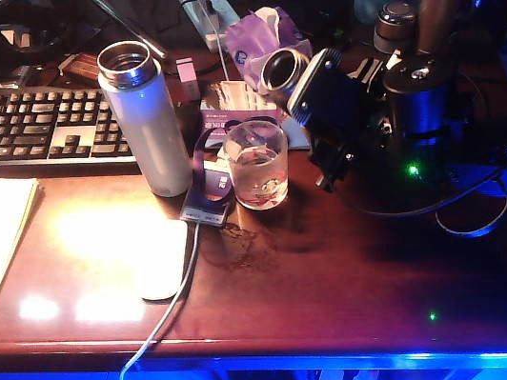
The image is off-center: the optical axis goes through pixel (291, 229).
Estimate the camera-relative 3D coordinates of the cup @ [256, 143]. Units: inches. Axes: x right, y down, z forward.
(-1.7, -4.2, 20.9)
